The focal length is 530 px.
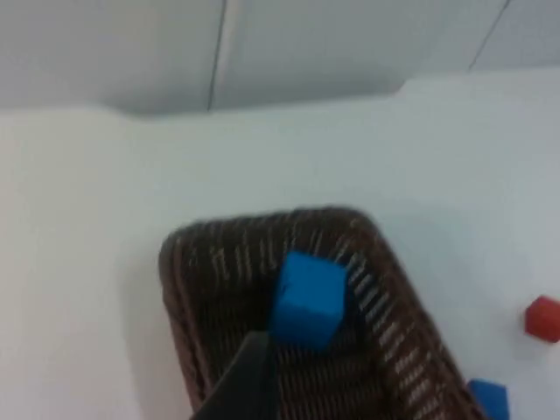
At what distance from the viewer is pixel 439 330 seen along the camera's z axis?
19.78 inches

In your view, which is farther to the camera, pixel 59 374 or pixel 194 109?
pixel 194 109

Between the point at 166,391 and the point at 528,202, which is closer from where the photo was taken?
the point at 166,391

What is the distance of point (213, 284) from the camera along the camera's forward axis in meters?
0.444

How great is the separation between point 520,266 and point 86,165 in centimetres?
46.2

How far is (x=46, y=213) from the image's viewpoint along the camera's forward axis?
0.488 m

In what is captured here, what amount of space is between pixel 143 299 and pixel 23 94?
0.252m

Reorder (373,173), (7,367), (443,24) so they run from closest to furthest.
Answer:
(7,367), (373,173), (443,24)

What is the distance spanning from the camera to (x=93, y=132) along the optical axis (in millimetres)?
565

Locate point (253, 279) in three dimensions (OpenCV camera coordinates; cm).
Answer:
(-2.6, 5.1, 46.1)

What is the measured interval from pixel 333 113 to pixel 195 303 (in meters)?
0.351

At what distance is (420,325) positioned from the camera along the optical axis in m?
0.420

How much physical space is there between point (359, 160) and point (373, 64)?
0.160m

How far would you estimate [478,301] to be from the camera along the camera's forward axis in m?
0.535

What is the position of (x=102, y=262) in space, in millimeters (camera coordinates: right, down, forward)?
(-157, 37, 468)

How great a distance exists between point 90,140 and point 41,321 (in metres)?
0.210

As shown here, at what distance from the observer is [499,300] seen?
0.542 meters

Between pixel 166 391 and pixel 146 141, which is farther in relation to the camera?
pixel 146 141

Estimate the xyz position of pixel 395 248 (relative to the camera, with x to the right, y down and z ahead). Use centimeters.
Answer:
(11.6, 2.9, 55.7)

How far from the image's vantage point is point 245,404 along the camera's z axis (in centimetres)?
11.2

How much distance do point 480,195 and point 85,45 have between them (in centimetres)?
46.5

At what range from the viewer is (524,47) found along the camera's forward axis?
83.3 cm

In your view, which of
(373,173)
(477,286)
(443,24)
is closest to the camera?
(477,286)
